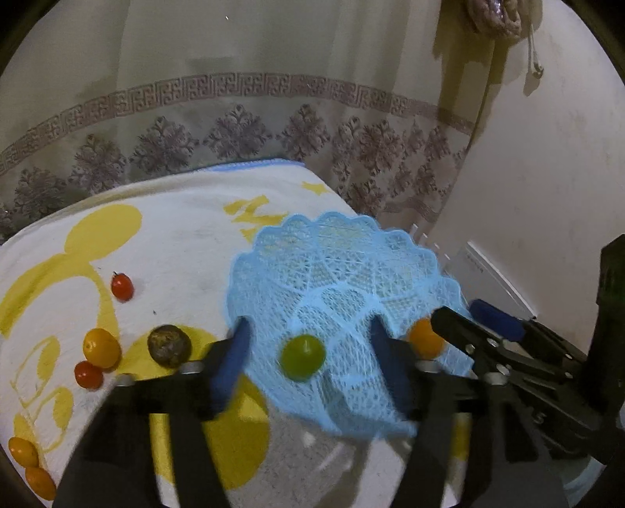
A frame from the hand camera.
distant one of the spot at [181, 296], the spot at [462, 366]: The spot at [181, 296].
the spot at [421, 131] or the spot at [409, 310] farther away: The spot at [421, 131].
sensor-to-spot at [271, 263] distance: 224 millimeters.
